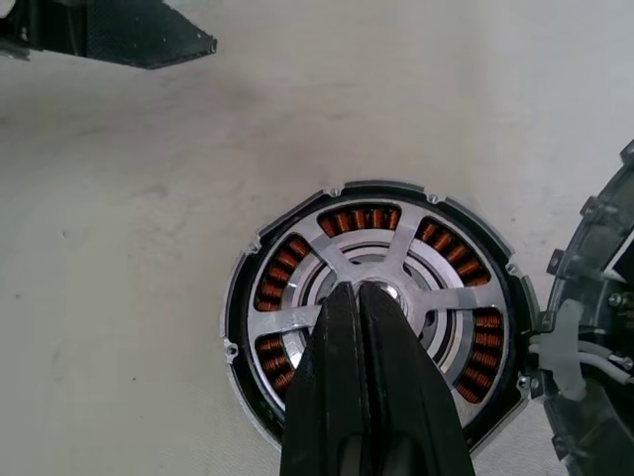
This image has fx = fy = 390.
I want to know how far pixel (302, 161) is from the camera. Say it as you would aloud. One hundred seventy-three millimetres.
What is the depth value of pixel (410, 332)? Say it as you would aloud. Seventy-five millimetres.
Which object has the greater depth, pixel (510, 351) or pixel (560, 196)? Pixel (560, 196).
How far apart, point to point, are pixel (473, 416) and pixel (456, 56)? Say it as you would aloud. One hundred seventy-four millimetres.
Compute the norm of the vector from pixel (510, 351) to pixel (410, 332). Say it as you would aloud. Forty-four millimetres.
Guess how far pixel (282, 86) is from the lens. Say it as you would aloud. One hundred ninety-six millimetres.
